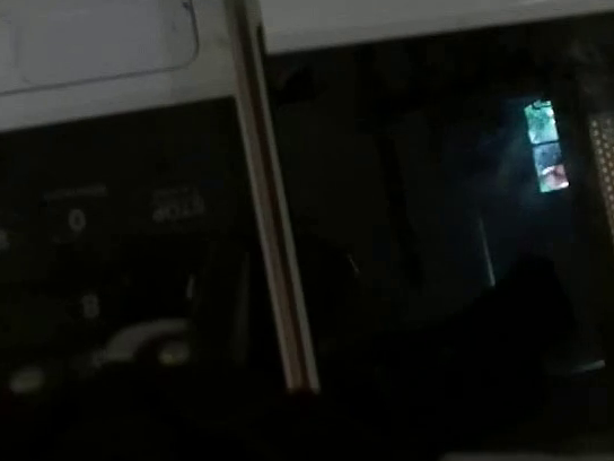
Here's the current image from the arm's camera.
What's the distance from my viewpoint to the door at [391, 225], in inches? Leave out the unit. 7.8
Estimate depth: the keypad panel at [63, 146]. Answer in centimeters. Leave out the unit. 19.3
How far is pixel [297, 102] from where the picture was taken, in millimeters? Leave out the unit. 195
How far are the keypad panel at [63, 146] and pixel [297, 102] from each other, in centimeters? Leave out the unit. 5.6
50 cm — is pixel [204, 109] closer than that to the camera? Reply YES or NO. YES
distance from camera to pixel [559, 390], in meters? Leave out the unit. 0.202
